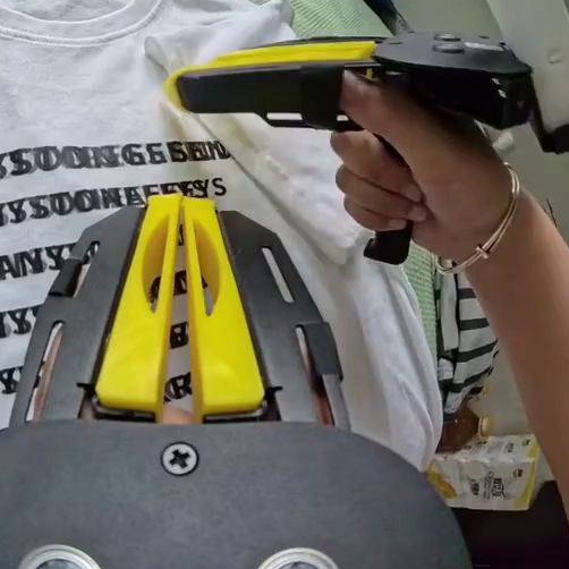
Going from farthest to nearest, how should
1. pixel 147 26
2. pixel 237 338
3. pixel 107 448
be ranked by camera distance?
1. pixel 147 26
2. pixel 237 338
3. pixel 107 448

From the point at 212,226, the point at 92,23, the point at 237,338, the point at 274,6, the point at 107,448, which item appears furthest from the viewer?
the point at 274,6

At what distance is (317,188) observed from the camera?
0.790 feet

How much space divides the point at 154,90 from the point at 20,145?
9.6 centimetres

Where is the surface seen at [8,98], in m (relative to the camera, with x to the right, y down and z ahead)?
(-0.140, -0.094, 0.100)

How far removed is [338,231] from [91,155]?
0.18 meters

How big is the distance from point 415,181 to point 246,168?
0.363 feet

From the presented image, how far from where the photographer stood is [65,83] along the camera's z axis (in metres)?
0.12

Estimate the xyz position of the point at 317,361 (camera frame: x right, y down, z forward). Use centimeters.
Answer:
(0.9, 1.9, 8.1)

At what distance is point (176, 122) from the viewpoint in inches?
6.80

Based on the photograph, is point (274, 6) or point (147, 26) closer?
point (147, 26)

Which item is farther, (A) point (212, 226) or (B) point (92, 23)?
(B) point (92, 23)

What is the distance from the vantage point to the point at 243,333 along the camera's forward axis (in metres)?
0.08

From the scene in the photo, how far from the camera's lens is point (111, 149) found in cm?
14.2

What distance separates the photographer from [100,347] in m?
0.07

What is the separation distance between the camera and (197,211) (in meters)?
0.11

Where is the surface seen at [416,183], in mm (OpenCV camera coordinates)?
(64, -44, 142)

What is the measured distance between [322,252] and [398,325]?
113 millimetres

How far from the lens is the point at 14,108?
0.338 ft

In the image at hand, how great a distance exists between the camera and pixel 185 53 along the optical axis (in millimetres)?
187

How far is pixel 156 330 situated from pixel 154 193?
0.362 ft

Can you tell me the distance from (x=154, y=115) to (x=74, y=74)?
0.189 ft

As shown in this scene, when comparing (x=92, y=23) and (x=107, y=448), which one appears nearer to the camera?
(x=107, y=448)
